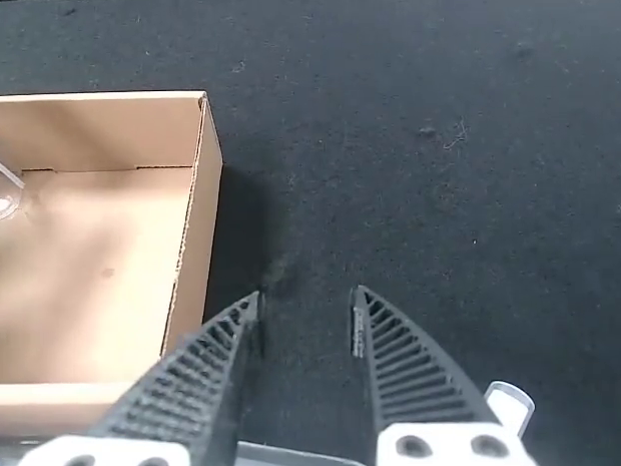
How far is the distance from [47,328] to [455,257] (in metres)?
0.206

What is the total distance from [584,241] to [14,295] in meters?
0.293

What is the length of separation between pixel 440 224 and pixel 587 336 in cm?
8.3

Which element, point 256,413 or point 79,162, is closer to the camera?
point 256,413

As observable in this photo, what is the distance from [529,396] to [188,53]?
30.0 cm

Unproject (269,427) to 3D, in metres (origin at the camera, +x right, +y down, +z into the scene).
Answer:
(-0.017, 0.083, 0.195)

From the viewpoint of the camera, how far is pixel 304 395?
7.91 inches

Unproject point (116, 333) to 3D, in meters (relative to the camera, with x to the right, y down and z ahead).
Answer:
(-0.094, 0.048, 0.220)

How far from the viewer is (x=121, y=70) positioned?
323 millimetres

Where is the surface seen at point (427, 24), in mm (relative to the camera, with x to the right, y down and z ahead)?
(84, -150, 330)

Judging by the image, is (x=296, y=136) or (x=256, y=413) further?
(x=296, y=136)

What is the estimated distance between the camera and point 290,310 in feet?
0.728

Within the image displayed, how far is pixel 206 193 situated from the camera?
224 millimetres

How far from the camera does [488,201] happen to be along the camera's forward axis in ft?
0.817

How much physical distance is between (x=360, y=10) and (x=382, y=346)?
1.006 ft

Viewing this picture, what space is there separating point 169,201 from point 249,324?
0.160m

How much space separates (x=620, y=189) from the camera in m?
0.249

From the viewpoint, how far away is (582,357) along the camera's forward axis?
0.670ft

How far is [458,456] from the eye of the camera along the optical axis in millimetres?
75

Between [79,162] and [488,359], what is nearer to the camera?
[488,359]

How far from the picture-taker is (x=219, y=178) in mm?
259
